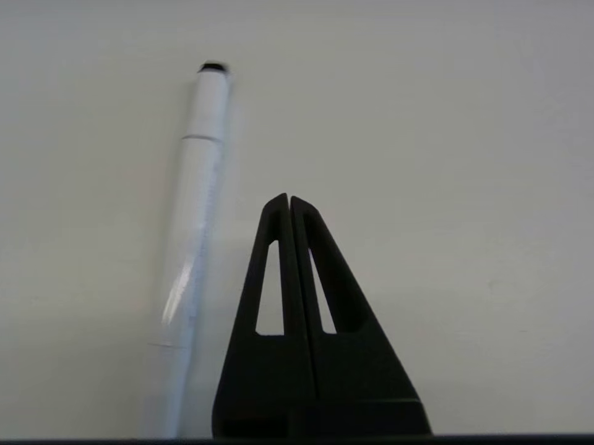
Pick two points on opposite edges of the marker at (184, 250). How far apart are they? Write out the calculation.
Physical span ≈ 1.5 cm
Endpoints: (166, 247), (202, 253)
Span in the image = sqrt((202 - 166)^2 + (253 - 247)^2) = 36 px
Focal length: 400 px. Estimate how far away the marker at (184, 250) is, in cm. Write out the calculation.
Depth = focal length * physical span / span in the image = 400 * 1.5 / 36 = 16.7 cm
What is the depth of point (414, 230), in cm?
17.9
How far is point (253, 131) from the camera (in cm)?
19.1
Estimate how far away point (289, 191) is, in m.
0.182
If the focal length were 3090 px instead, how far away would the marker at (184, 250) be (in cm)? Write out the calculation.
Depth = focal length * physical span / span in the image = 3090 * 1.5 / 36 = 128.8 cm
